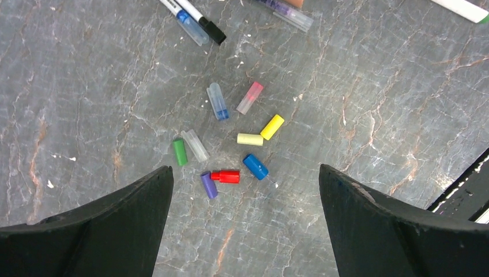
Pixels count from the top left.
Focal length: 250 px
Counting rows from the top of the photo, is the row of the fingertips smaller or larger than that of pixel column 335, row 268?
smaller

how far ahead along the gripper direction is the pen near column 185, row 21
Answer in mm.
196 mm

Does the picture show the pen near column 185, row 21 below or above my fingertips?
above

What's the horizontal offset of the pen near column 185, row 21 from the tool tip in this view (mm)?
66 mm left

